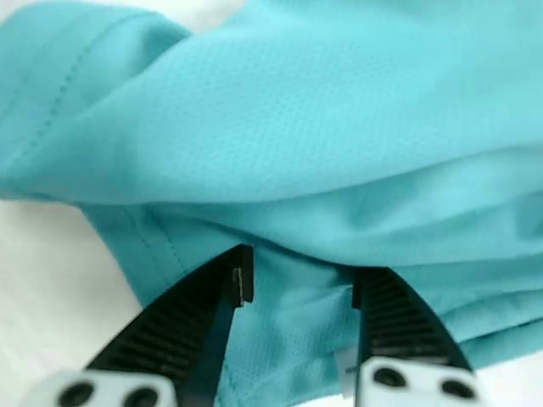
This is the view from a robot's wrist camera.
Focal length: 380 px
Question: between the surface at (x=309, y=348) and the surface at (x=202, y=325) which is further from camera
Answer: That's the surface at (x=309, y=348).

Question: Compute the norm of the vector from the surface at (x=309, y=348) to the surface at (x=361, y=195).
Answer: It comes to 0.059m.

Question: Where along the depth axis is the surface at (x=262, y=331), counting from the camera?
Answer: About 0.136m.

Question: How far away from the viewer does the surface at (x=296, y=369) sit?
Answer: 0.137m from the camera.

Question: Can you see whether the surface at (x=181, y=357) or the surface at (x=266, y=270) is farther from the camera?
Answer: It's the surface at (x=266, y=270).

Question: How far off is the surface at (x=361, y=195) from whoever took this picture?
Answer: The depth is 0.117m.

